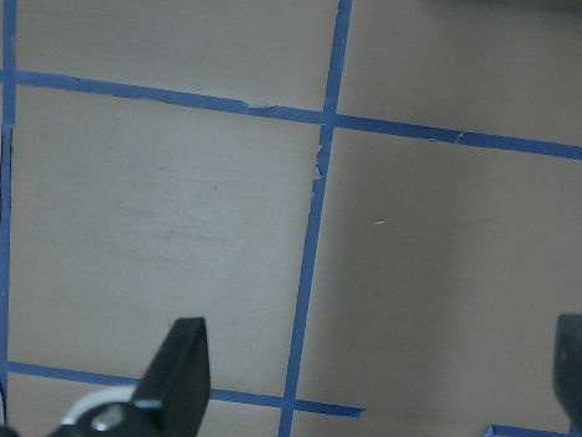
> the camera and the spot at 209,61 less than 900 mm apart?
yes
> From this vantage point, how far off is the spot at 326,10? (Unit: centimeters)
40.9
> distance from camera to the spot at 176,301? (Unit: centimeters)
47.5
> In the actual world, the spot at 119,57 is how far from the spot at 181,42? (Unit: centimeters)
4.7
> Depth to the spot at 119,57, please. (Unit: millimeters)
432
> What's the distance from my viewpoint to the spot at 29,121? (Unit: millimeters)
450
